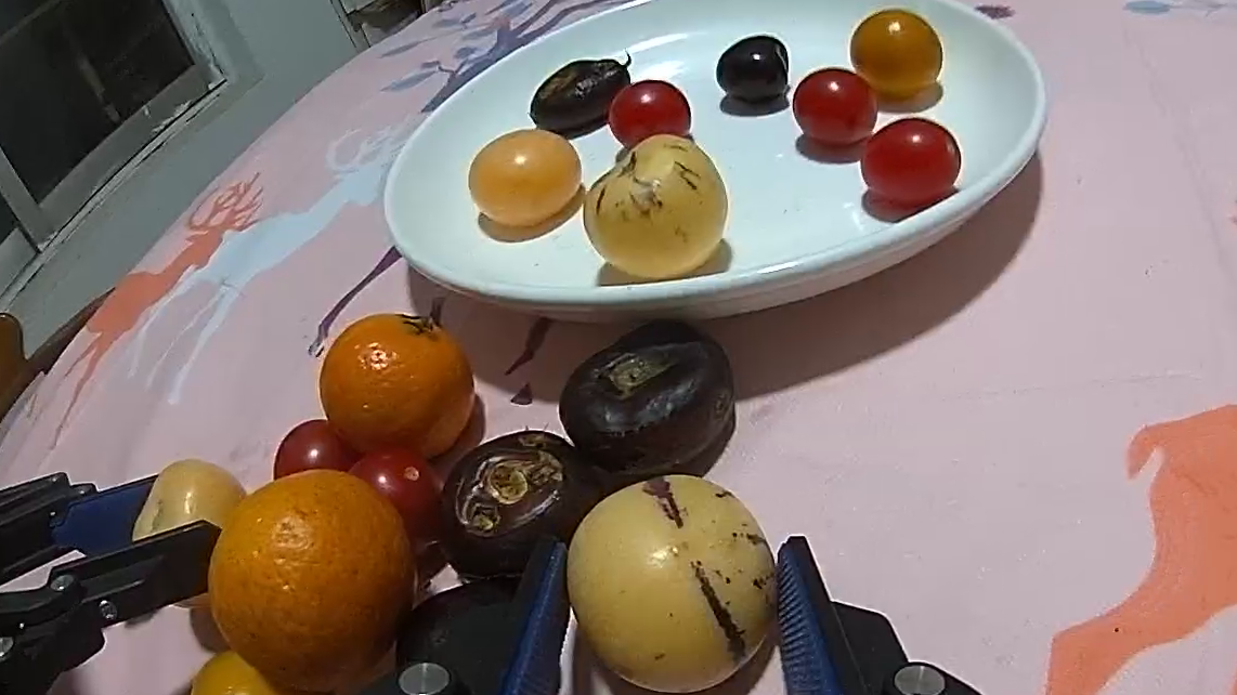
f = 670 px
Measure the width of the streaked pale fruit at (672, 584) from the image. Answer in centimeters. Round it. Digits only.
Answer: 4
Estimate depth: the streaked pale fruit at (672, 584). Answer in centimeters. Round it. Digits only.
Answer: 11
